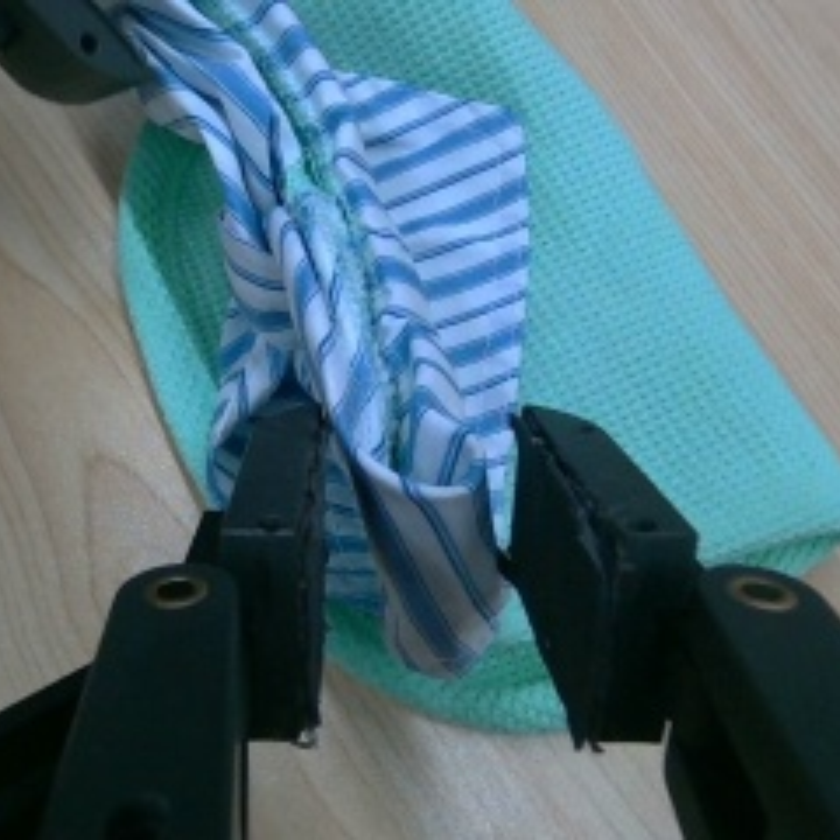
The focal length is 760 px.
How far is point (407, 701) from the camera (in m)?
0.139
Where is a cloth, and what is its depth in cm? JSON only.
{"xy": [649, 362], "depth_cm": 15.8}
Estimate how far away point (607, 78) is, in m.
0.206
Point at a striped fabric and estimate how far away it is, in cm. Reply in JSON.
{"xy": [323, 127], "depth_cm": 13.2}
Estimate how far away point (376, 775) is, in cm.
13.4
